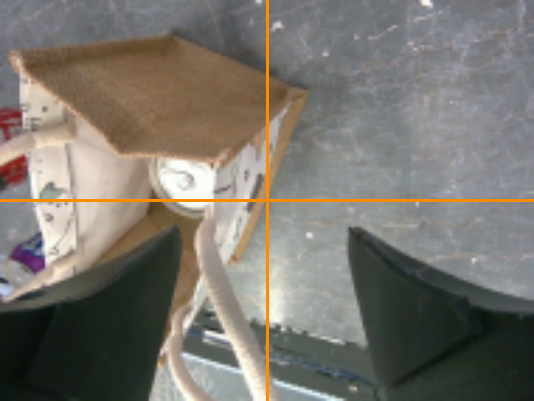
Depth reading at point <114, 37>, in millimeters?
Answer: Approximately 315 mm.
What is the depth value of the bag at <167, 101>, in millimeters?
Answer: The depth is 216 mm.
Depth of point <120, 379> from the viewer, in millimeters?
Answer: Depth: 88 mm.
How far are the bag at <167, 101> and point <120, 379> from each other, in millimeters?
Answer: Somewhere around 175 mm.
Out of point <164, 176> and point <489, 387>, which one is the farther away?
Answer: I think point <164, 176>.
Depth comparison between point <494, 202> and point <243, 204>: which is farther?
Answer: I'd go with point <494, 202>.
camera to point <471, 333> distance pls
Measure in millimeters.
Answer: 60 mm or so.
